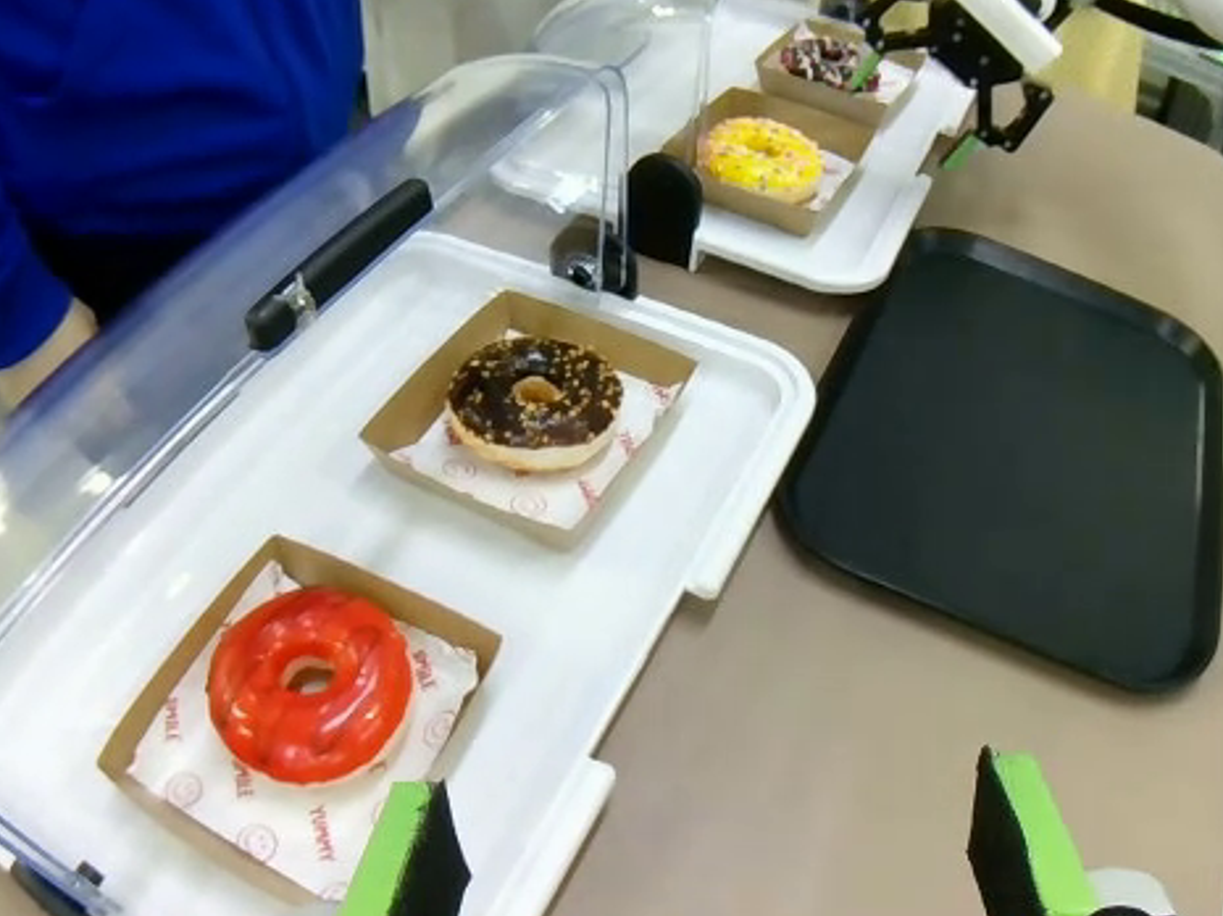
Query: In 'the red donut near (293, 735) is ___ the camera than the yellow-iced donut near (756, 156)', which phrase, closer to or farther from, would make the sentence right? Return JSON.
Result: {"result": "closer to"}
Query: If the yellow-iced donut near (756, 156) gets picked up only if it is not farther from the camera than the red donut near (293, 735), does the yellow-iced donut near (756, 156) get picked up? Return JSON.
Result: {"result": "no"}
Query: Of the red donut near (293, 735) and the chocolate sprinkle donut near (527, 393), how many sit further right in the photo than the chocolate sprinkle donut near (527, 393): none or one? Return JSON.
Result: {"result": "none"}
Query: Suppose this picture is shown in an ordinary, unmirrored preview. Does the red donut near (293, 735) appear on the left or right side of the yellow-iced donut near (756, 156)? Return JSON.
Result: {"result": "left"}
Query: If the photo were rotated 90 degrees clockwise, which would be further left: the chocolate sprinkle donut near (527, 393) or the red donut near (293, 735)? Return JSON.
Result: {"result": "the red donut"}
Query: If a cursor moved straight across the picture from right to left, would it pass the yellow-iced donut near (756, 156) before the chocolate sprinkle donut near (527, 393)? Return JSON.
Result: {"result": "yes"}
